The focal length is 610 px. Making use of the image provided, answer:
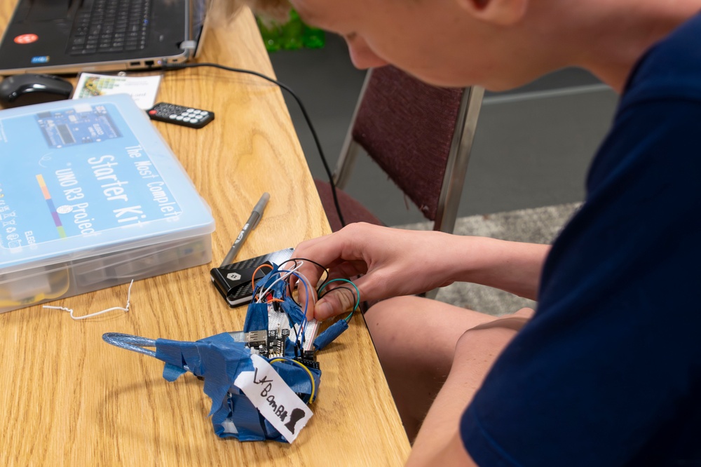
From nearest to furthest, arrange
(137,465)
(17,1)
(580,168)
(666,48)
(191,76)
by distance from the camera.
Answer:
1. (666,48)
2. (137,465)
3. (191,76)
4. (17,1)
5. (580,168)

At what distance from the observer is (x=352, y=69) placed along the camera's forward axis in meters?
2.70

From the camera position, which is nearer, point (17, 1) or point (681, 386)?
point (681, 386)

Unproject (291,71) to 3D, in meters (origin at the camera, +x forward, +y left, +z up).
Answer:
(2.67, 0.26, 0.71)

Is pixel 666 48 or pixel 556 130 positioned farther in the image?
pixel 556 130

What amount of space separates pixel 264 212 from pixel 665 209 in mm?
562

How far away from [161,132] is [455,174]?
504mm

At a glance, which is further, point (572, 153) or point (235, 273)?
point (572, 153)

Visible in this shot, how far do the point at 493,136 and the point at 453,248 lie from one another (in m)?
1.78

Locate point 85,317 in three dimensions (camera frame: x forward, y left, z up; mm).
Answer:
(674, 293, -93)

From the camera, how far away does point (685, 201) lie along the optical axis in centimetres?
33

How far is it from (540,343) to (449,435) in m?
0.18

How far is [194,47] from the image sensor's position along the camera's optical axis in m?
1.12

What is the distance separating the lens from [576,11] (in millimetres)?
404

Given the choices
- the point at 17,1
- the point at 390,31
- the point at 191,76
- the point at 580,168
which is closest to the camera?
the point at 390,31

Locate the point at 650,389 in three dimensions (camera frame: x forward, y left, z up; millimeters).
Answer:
(372, -183, -95)

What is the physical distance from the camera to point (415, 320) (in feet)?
2.94

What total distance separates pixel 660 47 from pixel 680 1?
8 centimetres

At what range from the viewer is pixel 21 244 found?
67 centimetres

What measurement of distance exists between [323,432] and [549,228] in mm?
1659

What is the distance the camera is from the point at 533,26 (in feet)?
1.36

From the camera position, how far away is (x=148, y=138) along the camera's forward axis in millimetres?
845

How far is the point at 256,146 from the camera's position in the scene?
932 millimetres
